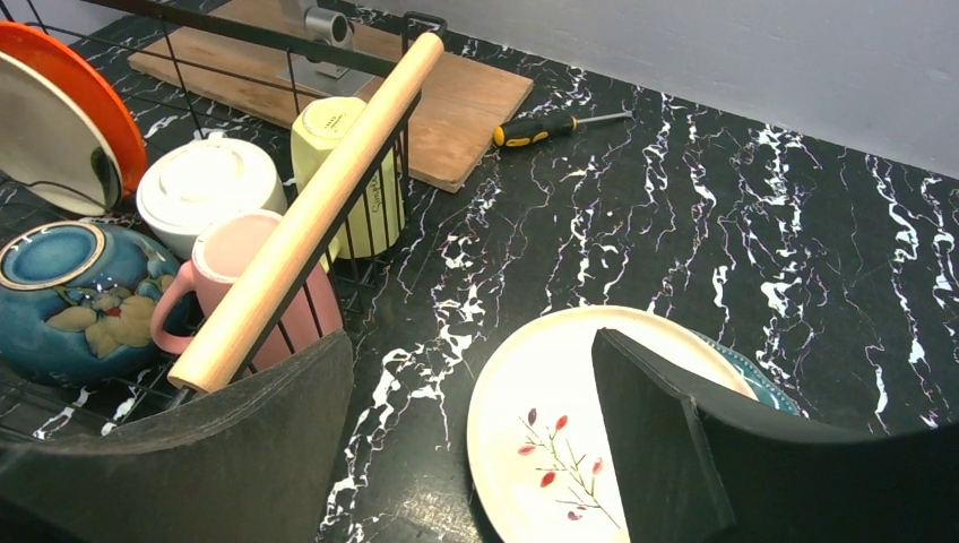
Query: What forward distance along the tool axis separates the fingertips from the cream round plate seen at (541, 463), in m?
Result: 0.031
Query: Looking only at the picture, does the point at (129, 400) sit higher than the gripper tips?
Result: Nope.
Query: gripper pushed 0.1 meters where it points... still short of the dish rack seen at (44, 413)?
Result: Nope.
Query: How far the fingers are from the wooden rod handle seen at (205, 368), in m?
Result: 0.094
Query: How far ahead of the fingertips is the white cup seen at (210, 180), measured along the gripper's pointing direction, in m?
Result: 0.225
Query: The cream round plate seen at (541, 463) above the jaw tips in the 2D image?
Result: Nope.
